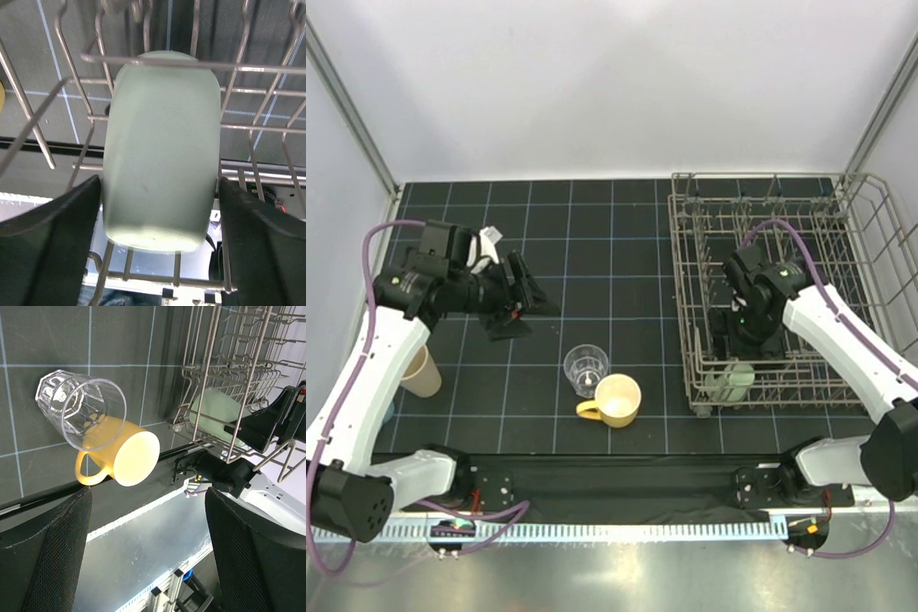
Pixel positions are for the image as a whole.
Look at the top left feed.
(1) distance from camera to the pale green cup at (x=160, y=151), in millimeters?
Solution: Roughly 126 millimeters
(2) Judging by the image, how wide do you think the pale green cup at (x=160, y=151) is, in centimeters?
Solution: Roughly 6.4 centimeters
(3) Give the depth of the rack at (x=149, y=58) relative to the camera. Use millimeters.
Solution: Roughly 140 millimeters
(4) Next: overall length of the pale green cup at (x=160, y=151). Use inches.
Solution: Roughly 4.0 inches
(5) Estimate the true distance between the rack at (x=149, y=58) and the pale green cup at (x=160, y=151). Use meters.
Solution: Roughly 0.053 meters
